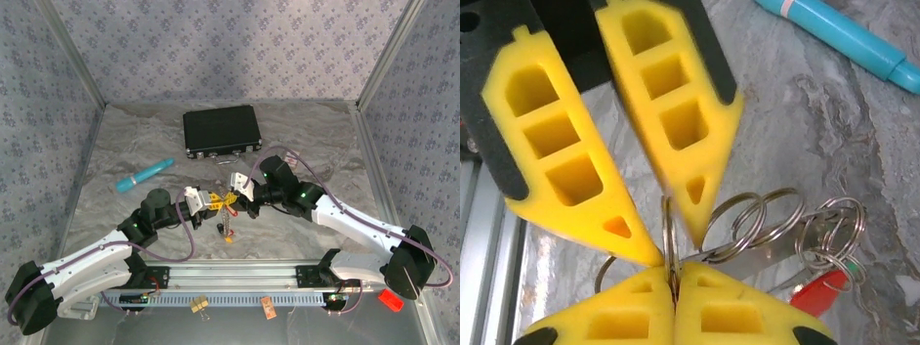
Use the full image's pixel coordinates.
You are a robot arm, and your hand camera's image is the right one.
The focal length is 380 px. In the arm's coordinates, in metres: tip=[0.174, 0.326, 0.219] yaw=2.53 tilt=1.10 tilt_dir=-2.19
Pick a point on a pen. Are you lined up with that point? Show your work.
Pen: at (835, 29)
Where the gripper would land if it went straight down: (674, 285)
Error right in the image ≈ 0.180 m
Error up in the image ≈ 0.313 m
Image right, in the arm's axes = (cos(yaw), sin(yaw)) = (cos(2.53), sin(2.53)) = (-0.819, 0.574)
Image up, in the arm's axes = (-sin(yaw), cos(yaw)) = (-0.574, -0.819)
Move = error right × image right + error up × image up = 0.180 × (-0.819, 0.574) + 0.313 × (-0.574, -0.819) = (-0.327, -0.153) m
Goal = tip + move = (0.174, 0.326) + (-0.327, -0.153) = (-0.153, 0.173) m
Length of the move = √((-0.327)² + (-0.153)²) = 0.361 m
Lined up (within 0.02 m)? 0.361 ≥ 0.02, so no
